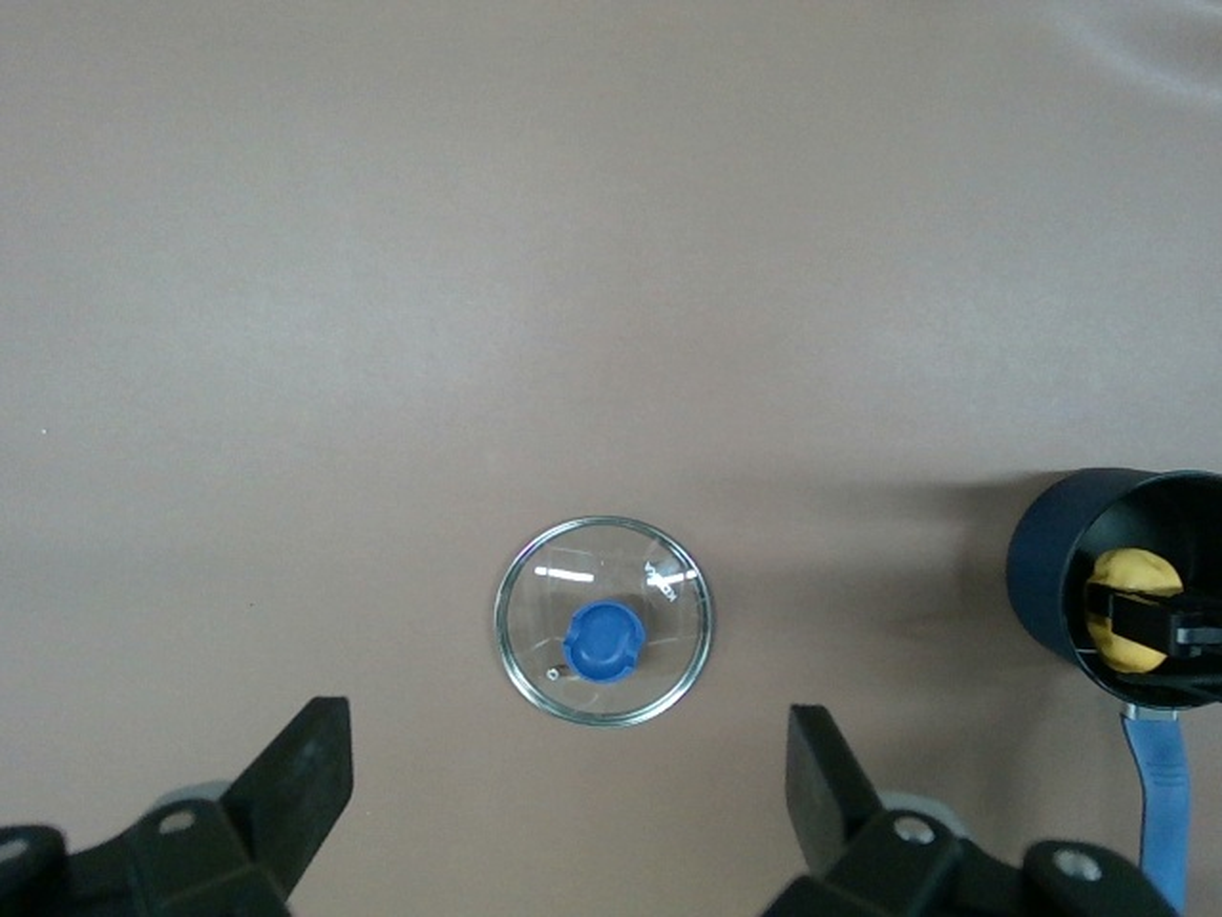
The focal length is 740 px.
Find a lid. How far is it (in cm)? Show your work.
Location: (604, 606)
Edges: (495, 620), (711, 620)
Size in the image = 711 - 495 = 216 px
True size ~ 17.1 cm
Depth = focal length * true size / size in the image = 740 * 17.1 / 216 = 58.6 cm
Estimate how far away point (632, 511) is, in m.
0.58
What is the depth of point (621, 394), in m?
0.57
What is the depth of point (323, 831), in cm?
13.5
